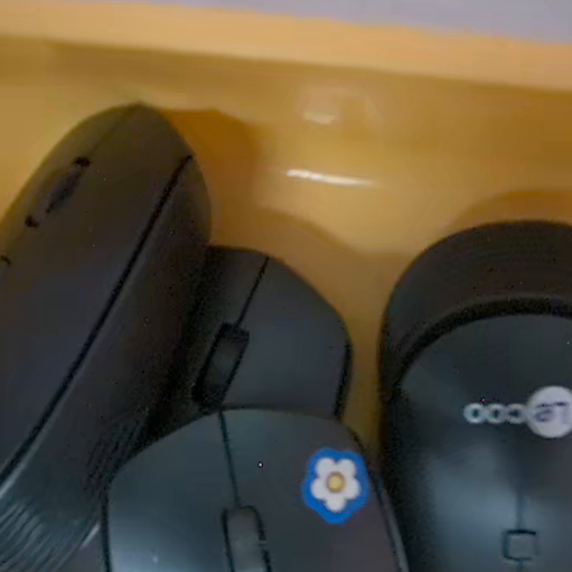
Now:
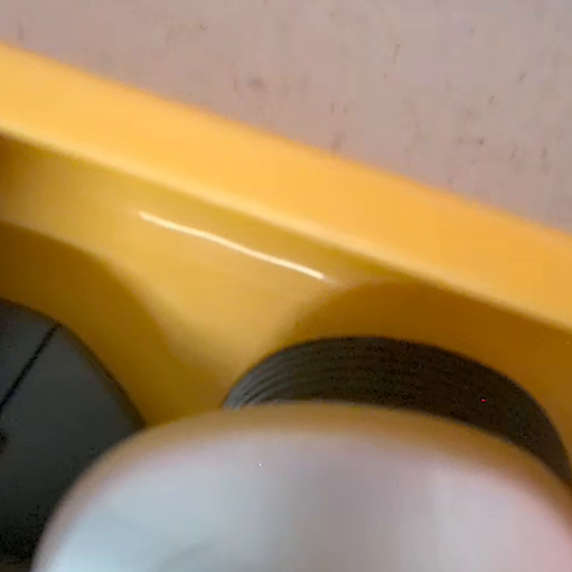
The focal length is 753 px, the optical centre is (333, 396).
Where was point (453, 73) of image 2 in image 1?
[477, 30]
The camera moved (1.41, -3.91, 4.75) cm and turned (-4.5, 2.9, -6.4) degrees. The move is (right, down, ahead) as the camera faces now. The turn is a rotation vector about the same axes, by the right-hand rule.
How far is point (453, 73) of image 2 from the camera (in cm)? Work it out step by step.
Same point in image 1: (477, 30)
Lens distortion: small, but non-square pixels can throw off triangulation
Depth by eye: about 11.3 cm
